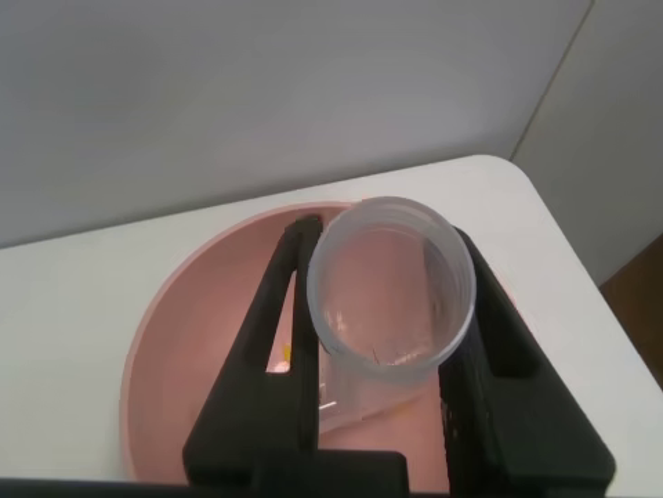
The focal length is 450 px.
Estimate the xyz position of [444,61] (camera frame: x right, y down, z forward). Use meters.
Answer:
(0.062, -0.103, 0.246)

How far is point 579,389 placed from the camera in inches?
9.08

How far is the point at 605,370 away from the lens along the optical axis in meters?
0.24

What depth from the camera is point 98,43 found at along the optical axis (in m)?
0.18

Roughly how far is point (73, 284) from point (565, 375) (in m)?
0.28

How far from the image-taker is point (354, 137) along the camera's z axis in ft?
0.90

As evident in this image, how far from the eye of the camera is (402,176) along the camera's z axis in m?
0.30

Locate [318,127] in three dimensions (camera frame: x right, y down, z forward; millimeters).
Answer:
(-7, -70, 260)

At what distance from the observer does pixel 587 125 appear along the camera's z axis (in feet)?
1.12

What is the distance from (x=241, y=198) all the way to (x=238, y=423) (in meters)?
0.24

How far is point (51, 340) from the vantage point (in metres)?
0.24

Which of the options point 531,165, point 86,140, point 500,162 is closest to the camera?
point 86,140

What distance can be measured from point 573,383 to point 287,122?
208mm

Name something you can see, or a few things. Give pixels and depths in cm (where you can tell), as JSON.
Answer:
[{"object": "pink bowl", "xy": [180, 352], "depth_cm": 18.1}, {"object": "emptied test tube", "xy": [390, 305]}]

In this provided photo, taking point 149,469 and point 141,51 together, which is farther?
point 141,51

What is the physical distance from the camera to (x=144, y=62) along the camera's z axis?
19.8 cm

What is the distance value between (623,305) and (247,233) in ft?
3.61

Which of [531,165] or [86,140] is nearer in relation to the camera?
[86,140]
